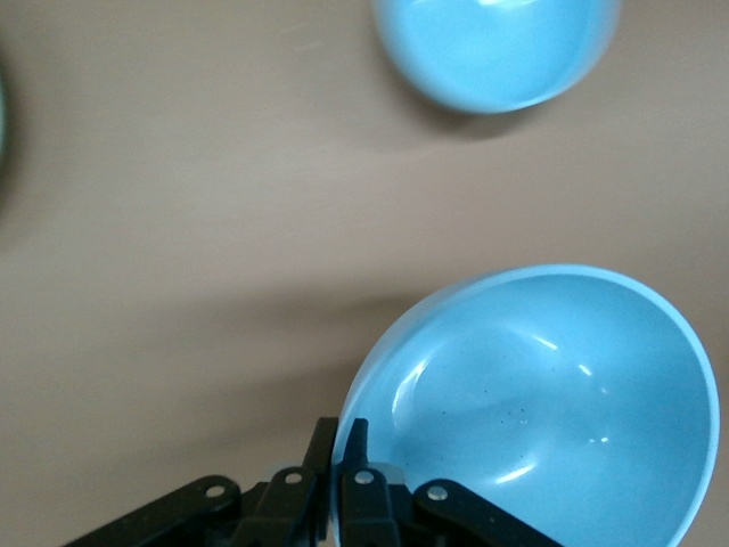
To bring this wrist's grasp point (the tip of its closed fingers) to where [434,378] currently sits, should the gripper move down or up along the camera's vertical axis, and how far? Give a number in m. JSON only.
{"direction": "up", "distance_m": 0.023}

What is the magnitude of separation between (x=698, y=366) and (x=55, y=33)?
366 millimetres

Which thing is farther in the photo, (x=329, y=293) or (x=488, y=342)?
(x=329, y=293)

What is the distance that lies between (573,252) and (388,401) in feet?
0.728

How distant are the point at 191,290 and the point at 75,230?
0.080 metres

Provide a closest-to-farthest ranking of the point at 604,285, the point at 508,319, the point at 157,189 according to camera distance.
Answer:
the point at 604,285, the point at 508,319, the point at 157,189

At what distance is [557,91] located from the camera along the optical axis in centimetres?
26.6

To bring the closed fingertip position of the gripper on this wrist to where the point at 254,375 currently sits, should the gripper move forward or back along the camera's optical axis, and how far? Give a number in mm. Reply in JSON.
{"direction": "forward", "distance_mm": 139}

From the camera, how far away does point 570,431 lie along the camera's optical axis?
6.79 inches

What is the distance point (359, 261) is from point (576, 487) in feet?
0.609

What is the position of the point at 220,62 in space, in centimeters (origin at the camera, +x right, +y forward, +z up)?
(-9.4, 28.0, 13.8)

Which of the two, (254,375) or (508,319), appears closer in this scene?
(508,319)

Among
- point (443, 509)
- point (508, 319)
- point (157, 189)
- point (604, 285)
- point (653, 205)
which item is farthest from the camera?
point (653, 205)

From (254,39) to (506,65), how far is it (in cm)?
16.6

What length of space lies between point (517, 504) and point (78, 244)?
28.9 cm

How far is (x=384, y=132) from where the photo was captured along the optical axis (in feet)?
0.978

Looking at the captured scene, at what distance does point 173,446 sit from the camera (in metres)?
0.300

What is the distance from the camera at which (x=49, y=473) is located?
290mm

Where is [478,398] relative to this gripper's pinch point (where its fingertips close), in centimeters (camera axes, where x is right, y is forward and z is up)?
(5.4, 1.0, 1.5)

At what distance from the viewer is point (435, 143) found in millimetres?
303

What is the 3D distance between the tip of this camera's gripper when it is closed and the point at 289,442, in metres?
0.162

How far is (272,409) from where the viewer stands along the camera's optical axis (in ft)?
1.006

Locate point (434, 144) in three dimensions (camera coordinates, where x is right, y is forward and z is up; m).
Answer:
(0.046, 0.303, 0.092)

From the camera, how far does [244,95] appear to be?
0.284 m

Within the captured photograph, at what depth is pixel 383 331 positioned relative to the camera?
31.1 centimetres

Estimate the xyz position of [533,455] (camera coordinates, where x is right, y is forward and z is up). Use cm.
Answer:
(6.7, 17.7, -7.1)

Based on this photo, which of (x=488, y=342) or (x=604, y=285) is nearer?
(x=604, y=285)
